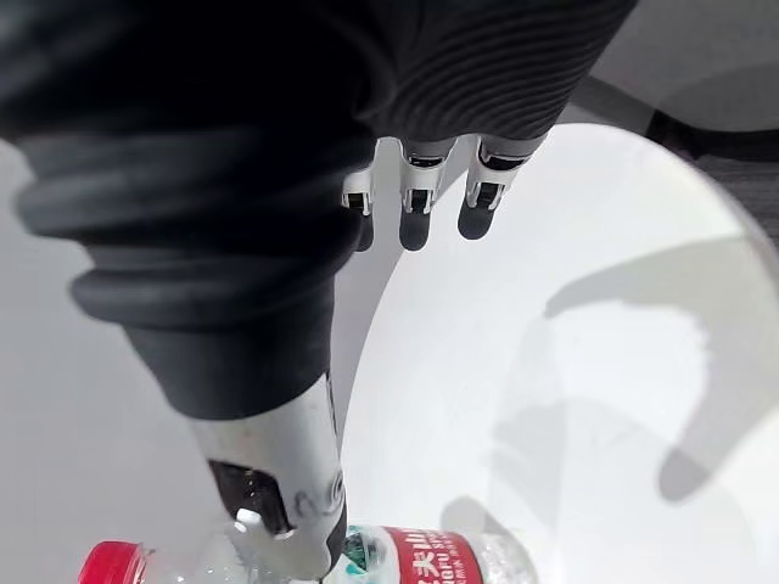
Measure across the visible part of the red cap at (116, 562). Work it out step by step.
True size: about 2.3 cm
Edges: (85, 562), (141, 562)
Apparent size = 141 - 85 = 56 px
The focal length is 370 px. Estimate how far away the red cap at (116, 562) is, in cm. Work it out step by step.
Depth = focal length * true size / apparent size = 370 * 2.3 / 56 = 15.2 cm
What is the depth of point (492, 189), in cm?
13.6
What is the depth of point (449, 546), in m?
0.201
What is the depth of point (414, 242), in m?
0.166
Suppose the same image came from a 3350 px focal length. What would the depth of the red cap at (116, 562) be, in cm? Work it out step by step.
Depth = focal length * true size / apparent size = 3350 * 2.3 / 56 = 137.6 cm
